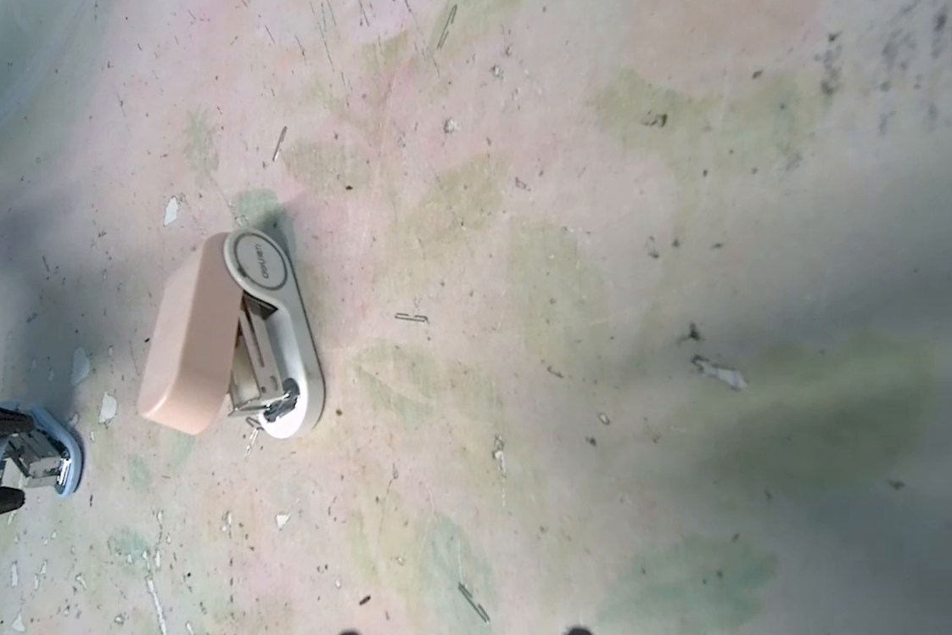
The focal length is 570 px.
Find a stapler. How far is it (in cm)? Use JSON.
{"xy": [233, 345], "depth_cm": 17.3}
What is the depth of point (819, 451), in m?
0.116
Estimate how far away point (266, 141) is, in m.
0.218
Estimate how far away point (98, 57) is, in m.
0.298
